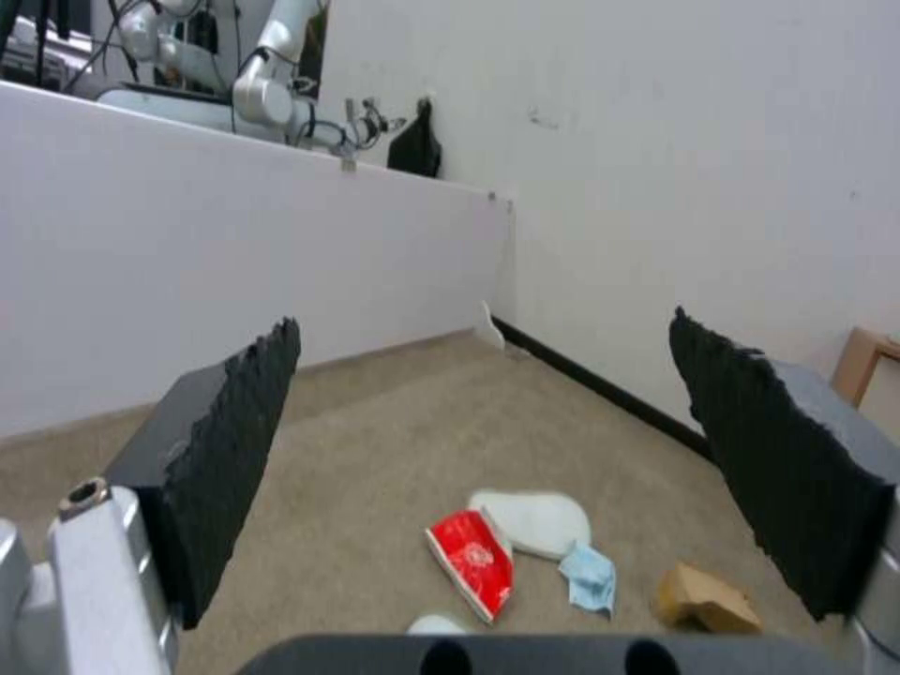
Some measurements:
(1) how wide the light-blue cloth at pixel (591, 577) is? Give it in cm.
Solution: It's about 9.8 cm across.
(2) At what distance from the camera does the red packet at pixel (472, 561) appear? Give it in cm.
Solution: I'd estimate 75.2 cm.
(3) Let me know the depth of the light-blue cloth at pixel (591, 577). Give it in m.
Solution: Approximately 0.807 m.
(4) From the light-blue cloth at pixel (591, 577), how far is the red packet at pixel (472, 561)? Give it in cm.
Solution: Approximately 22.3 cm.
